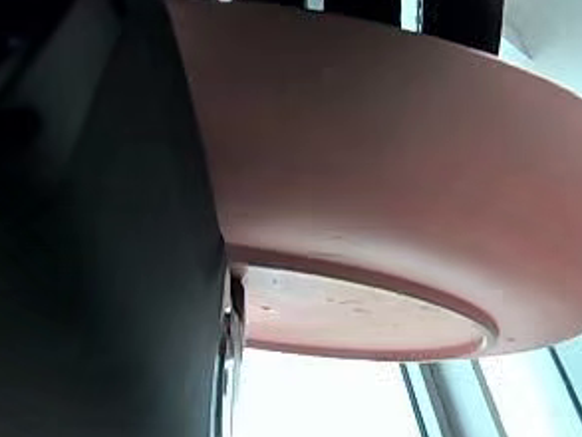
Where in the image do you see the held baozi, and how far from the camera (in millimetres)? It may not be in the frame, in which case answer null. null
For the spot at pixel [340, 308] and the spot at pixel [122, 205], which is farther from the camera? The spot at pixel [340, 308]
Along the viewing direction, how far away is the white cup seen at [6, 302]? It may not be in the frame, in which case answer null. null
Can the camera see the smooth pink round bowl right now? Yep
